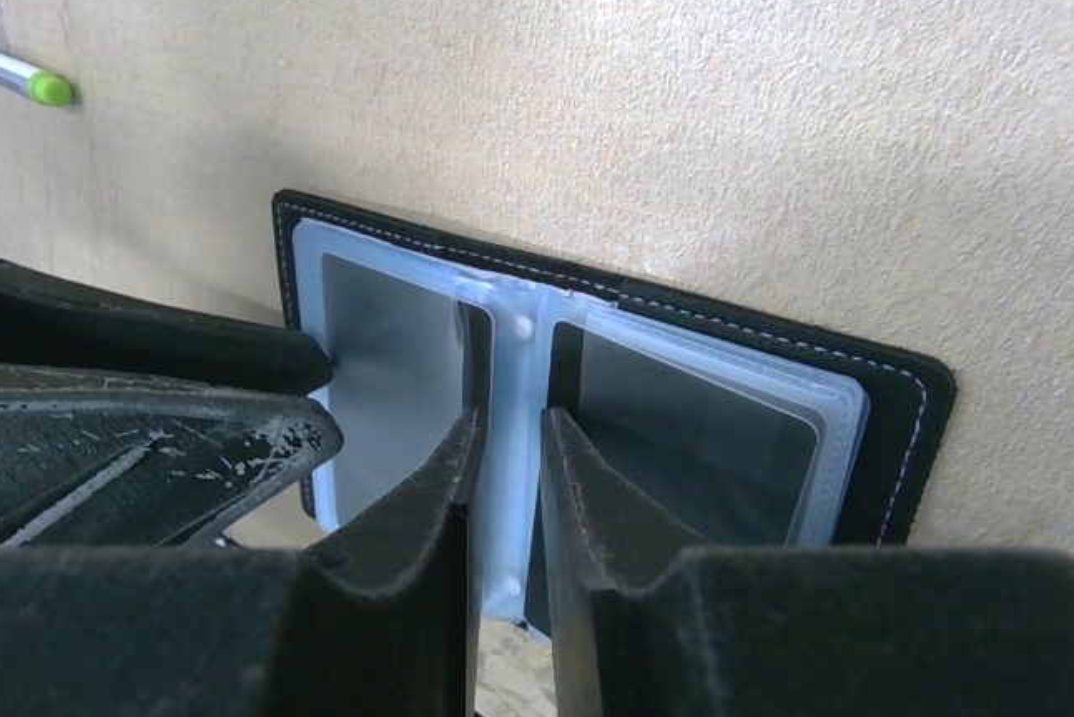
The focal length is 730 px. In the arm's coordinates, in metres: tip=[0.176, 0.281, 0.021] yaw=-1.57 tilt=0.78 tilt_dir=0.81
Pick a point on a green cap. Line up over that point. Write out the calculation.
Green cap: at (50, 90)
Going straight down, the gripper lands at: (535, 408)
Error right in the picture ≈ -0.180 m
Error up in the picture ≈ 0.061 m
Picture right, in the arm's axes = (cos(yaw), sin(yaw)) = (cos(-1.57), sin(-1.57)) = (0.001, -1.000)
Picture up, in the arm's axes = (-sin(yaw), cos(yaw)) = (1.000, 0.001)
Move = error right × picture right + error up × picture up = -0.180 × (0.001, -1.000) + 0.061 × (1.000, 0.001) = (0.061, 0.180) m
New position = tip + move = (0.176, 0.281) + (0.061, 0.180) = (0.237, 0.461) m
Length of the move = √(0.061² + 0.180²) = 0.190 m
Lined up already (within 0.02 m)? 0.190 ≥ 0.02, so no
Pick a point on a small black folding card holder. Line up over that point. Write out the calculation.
Small black folding card holder: at (765, 418)
Going straight down, the gripper lands at: (535, 408)
Error right in the picture ≈ 0.048 m
Error up in the picture ≈ 0.012 m
Picture right, in the arm's axes = (cos(yaw), sin(yaw)) = (cos(-1.57), sin(-1.57)) = (0.001, -1.000)
Picture up, in the arm's axes = (-sin(yaw), cos(yaw)) = (1.000, 0.001)
Move = error right × picture right + error up × picture up = 0.048 × (0.001, -1.000) + 0.012 × (1.000, 0.001) = (0.012, -0.048) m
New position = tip + move = (0.176, 0.281) + (0.012, -0.048) = (0.188, 0.233) m
Length of the move = √(0.012² + (-0.048)²) = 0.049 m
Lined up already (within 0.02 m)? 0.049 ≥ 0.02, so no
